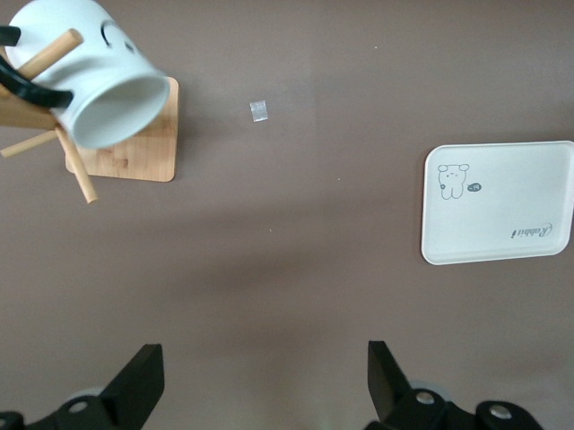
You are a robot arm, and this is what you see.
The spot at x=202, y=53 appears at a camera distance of 52.9 cm.
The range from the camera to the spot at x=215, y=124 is 55.3 cm.
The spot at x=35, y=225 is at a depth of 54.8 cm.
